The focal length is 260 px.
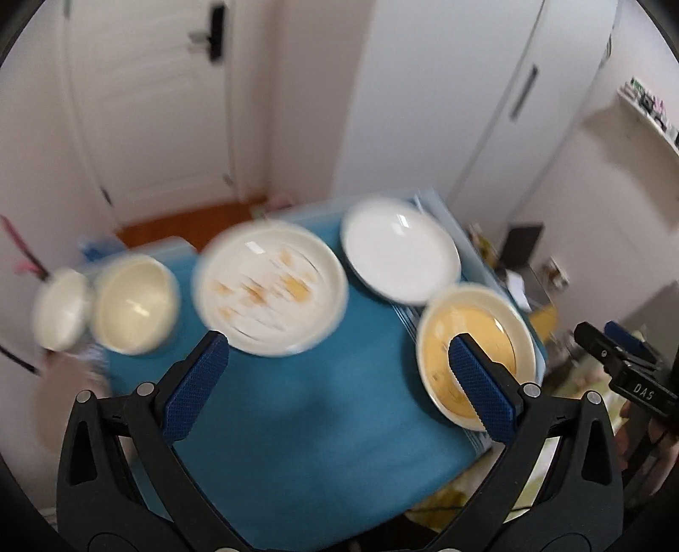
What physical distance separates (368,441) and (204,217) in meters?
1.43

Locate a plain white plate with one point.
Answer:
[401, 251]

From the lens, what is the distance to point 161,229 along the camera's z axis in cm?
120.4

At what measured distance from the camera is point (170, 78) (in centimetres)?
63.3

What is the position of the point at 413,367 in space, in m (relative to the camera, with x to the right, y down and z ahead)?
(0.112, 0.139, 0.351)

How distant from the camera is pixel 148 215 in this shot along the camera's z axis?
3.636 feet

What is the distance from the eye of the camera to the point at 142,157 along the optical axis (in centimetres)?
84.3

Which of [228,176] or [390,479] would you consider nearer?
[390,479]

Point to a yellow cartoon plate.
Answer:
(479, 336)

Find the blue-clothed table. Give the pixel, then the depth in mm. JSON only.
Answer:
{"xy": [297, 425], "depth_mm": 276}

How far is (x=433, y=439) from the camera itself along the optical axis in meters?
0.29

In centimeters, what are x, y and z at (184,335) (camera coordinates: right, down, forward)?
(-20.9, 8.7, 30.4)

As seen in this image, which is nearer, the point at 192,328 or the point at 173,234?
the point at 192,328

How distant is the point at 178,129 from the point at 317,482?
1.25 m

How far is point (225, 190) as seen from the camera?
1.25 meters

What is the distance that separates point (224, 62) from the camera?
0.69 m

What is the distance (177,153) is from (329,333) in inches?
43.88

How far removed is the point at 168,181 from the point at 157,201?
0.14 metres

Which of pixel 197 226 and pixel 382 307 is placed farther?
pixel 197 226

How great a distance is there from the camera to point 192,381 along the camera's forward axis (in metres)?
0.07
